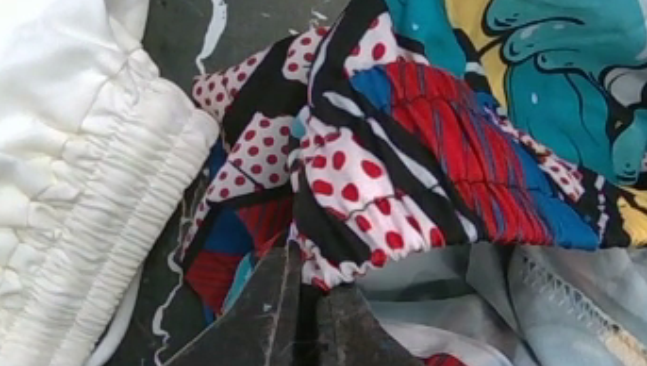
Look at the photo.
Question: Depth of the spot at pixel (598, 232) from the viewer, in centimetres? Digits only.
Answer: 17.0

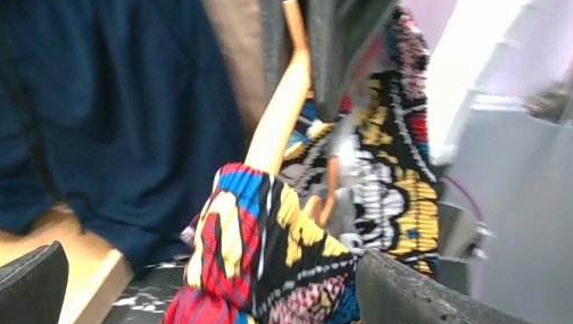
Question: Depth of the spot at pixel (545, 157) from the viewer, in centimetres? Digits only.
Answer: 77.3

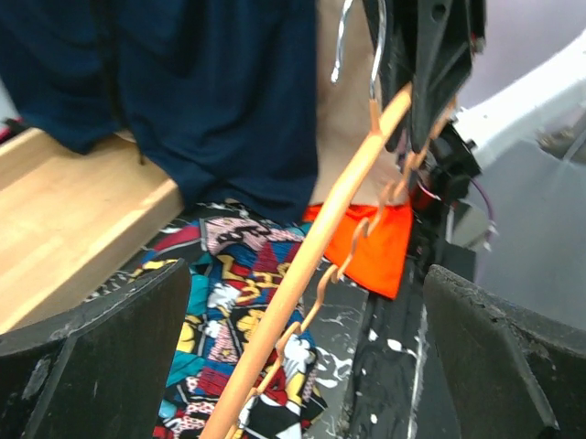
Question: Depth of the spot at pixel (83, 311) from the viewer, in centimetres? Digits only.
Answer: 9.6

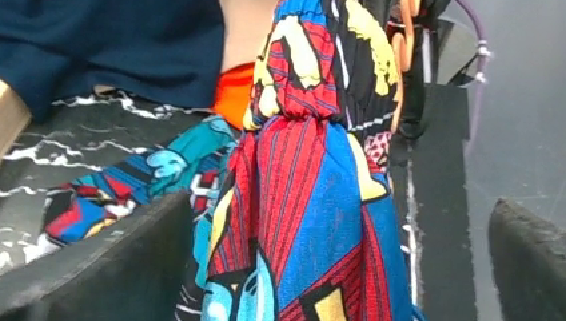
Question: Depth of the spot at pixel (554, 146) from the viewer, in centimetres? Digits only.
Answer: 56.4

